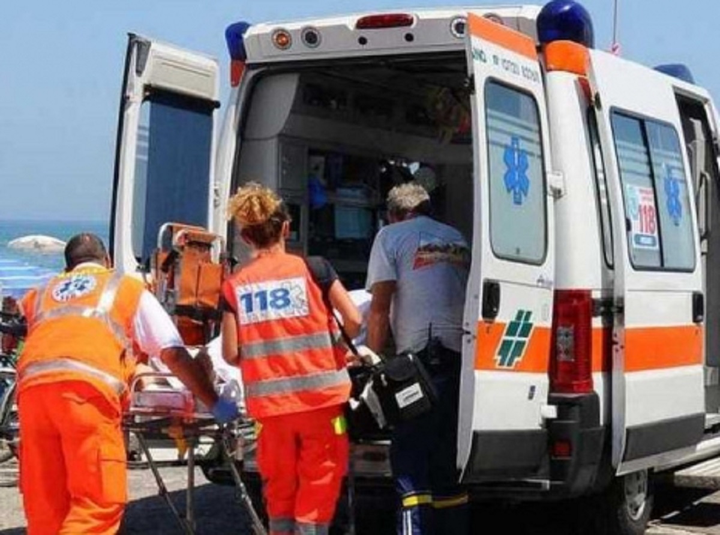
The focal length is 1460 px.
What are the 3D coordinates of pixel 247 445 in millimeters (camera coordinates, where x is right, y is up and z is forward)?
(-471, -746, 6113)

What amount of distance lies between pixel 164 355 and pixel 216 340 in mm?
1175

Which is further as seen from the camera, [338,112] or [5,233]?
[5,233]

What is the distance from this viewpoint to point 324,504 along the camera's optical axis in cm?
571

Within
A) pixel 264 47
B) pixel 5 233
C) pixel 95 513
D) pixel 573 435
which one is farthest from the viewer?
pixel 5 233

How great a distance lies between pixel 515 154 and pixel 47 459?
7.25 ft

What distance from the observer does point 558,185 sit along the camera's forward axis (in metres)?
6.16

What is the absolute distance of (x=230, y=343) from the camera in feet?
19.1

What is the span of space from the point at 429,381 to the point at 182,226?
1.70 meters

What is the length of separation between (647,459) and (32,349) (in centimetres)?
286

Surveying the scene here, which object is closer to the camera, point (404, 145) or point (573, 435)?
point (573, 435)

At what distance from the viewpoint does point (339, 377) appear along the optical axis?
18.9 ft

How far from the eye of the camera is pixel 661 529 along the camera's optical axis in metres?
7.86

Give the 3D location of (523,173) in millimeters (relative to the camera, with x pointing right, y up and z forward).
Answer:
(671, 387, 5996)

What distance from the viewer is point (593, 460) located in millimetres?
6227

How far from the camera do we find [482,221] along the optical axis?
5.66 m

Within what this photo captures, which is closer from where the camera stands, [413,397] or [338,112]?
[413,397]

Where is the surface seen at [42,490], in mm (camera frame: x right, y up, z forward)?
(-1146, -805, 5270)

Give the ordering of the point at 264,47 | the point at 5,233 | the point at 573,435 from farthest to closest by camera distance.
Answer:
the point at 5,233 > the point at 264,47 > the point at 573,435

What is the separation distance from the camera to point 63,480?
5.29m

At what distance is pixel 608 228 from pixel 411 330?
0.96 m

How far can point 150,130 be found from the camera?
23.3 feet

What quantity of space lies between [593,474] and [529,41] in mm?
1866
